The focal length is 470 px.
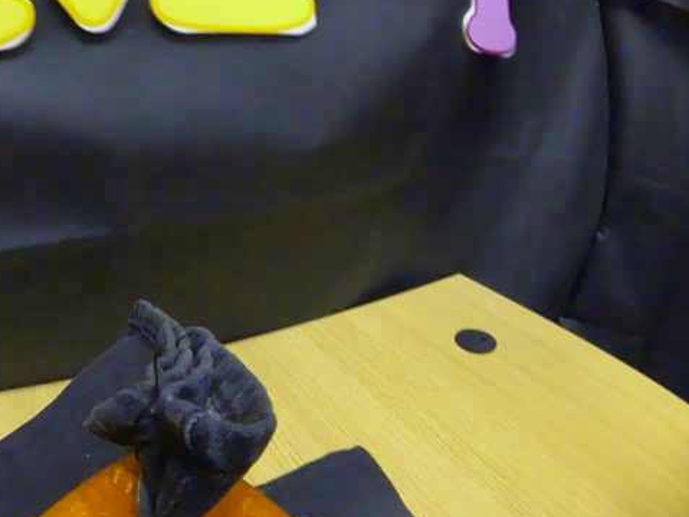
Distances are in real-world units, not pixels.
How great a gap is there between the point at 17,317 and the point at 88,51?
25.8 cm

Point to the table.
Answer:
(550, 431)

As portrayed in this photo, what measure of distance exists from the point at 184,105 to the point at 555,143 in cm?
65.1

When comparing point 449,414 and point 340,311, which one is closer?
point 449,414

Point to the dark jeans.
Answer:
[187,412]

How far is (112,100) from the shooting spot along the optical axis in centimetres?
29.1

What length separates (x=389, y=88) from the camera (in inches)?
17.75

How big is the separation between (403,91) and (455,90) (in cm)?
9.5

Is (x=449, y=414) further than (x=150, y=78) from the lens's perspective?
Yes

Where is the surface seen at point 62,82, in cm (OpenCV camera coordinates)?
(-19.0, -15.0, 26.3)

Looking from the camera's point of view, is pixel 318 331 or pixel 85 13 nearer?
pixel 85 13

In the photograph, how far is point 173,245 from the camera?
373 millimetres

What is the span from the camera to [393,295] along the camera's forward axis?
0.609m

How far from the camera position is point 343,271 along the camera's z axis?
522 mm

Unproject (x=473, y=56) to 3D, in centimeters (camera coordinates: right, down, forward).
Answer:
(18.6, -27.6, 51.9)

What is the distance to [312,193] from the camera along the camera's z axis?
441mm

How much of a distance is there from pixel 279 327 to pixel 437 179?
279 millimetres

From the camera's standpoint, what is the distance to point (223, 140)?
359mm

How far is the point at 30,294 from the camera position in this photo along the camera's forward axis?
309 millimetres
